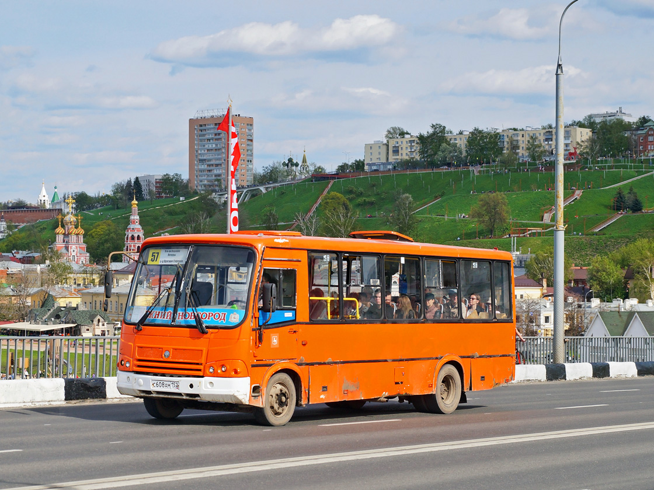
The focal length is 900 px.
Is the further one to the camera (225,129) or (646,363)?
(646,363)

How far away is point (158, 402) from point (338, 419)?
2.96m

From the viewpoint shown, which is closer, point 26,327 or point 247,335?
point 247,335

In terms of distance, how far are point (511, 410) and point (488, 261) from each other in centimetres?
285

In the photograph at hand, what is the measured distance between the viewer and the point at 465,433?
12879mm

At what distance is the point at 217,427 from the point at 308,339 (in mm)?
1875

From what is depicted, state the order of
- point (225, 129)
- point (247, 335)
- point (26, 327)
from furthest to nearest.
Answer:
point (26, 327) > point (225, 129) > point (247, 335)

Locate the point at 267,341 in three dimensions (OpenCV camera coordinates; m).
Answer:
(-0.85, 1.38, 12.86)

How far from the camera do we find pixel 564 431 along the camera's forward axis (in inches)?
518

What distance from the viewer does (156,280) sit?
13.2m

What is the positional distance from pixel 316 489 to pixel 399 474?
1271mm

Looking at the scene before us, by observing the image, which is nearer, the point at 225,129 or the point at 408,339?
the point at 408,339

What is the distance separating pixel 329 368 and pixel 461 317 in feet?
12.6

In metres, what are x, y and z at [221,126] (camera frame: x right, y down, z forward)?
(-2.90, -3.27, 24.83)

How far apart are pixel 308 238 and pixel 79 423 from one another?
4.31 m

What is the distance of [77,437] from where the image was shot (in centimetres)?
1130

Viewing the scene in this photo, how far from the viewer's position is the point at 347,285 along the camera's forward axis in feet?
46.8

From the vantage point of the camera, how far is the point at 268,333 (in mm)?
12910

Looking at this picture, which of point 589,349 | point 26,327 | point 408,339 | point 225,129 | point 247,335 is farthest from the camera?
point 26,327

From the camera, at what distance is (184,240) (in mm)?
13256

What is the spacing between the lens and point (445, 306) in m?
16.4

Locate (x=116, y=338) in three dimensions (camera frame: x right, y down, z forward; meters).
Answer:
(-4.32, 1.91, 18.48)

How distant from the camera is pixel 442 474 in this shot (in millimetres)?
9271
